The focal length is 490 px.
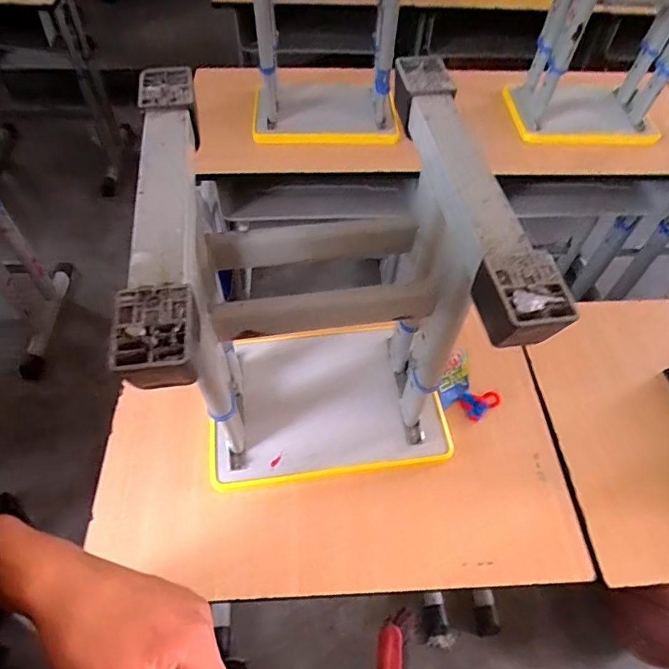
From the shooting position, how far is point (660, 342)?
83.0cm

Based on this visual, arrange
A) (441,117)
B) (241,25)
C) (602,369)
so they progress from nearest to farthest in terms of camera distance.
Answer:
(441,117)
(602,369)
(241,25)

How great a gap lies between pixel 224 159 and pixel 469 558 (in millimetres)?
847

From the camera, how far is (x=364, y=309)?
0.491 m

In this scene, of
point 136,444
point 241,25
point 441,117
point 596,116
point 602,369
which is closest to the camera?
point 441,117

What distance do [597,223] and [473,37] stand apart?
678mm

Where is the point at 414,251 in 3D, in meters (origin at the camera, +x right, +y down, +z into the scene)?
(0.090, -0.094, 0.554)

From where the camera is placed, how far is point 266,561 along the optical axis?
2.041 ft

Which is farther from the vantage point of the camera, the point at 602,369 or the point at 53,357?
the point at 53,357

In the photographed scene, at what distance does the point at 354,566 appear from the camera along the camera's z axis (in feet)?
2.046

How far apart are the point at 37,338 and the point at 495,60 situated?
1693 mm

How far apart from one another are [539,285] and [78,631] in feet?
1.148

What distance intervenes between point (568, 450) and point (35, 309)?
5.360ft

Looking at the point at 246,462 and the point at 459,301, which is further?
the point at 246,462

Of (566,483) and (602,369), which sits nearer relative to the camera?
(566,483)

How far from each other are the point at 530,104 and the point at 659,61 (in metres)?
0.265

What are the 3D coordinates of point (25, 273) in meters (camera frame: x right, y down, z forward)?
(-0.998, -0.198, 1.592)

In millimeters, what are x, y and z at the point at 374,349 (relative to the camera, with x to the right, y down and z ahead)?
(61, 24, 764)

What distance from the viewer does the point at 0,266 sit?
5.160ft

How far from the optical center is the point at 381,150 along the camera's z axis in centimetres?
111.3

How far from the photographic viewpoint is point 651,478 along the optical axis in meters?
0.722

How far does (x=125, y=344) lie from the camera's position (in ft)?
1.026

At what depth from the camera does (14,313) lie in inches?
65.00
